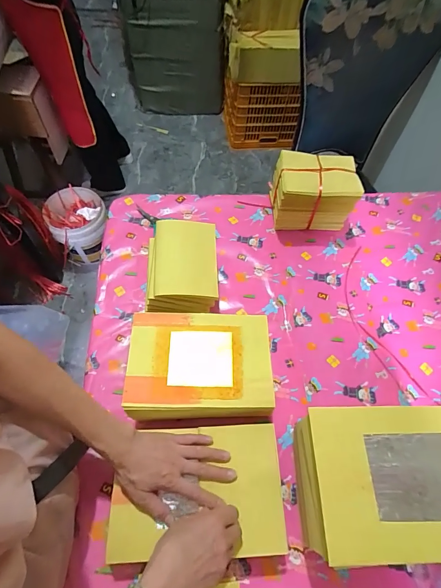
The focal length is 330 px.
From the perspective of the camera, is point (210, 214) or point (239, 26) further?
point (239, 26)

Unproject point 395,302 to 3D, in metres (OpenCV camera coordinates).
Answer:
(0.372, 0.018, 0.696)

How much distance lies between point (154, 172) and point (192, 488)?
5.785 feet

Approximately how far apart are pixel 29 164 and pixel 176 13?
40.84 inches

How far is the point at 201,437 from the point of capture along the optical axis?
493 millimetres

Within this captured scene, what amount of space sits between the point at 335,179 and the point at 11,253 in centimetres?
139.3

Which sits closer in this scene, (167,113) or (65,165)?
(65,165)

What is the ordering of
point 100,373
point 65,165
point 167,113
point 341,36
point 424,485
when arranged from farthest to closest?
point 167,113, point 65,165, point 341,36, point 100,373, point 424,485

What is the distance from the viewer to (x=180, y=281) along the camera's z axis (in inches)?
22.59

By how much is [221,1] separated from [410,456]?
192.7 cm

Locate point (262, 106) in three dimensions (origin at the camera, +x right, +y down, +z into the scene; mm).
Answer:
(218, -964, 1689)

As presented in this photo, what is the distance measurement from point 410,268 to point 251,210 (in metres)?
0.386

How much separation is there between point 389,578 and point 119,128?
7.085 feet

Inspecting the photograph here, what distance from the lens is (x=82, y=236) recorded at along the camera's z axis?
1.381 metres

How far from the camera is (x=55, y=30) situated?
1.115 meters

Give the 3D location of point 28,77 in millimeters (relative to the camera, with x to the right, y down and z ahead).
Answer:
(-688, -774, 1175)

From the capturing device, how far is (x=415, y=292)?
2.333 ft

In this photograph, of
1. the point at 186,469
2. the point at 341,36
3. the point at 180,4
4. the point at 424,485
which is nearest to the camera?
the point at 424,485

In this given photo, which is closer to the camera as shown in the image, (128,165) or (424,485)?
(424,485)

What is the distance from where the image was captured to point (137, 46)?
1811mm

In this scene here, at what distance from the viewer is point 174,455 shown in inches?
18.43

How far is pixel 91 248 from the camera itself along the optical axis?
1.466 meters

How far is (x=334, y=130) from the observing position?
1.225m
